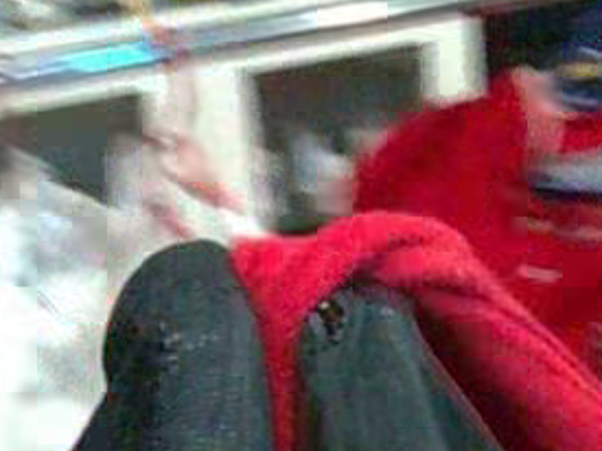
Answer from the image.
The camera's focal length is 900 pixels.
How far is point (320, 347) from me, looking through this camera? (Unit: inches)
3.0
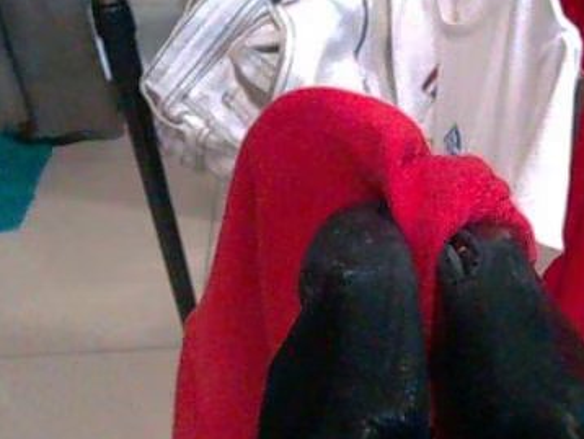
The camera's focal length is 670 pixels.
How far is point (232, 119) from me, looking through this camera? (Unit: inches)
18.9
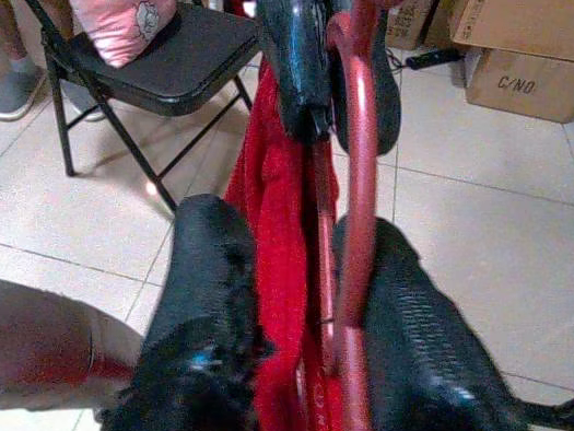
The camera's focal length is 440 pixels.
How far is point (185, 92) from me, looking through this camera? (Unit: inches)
33.7
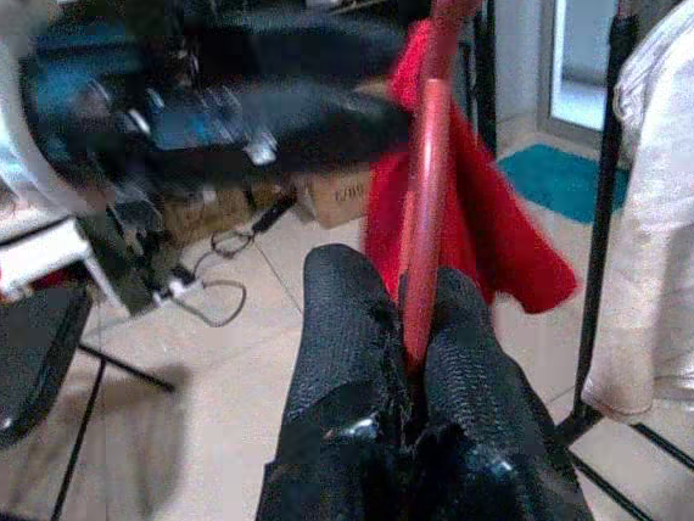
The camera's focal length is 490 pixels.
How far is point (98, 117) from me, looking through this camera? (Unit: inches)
4.7
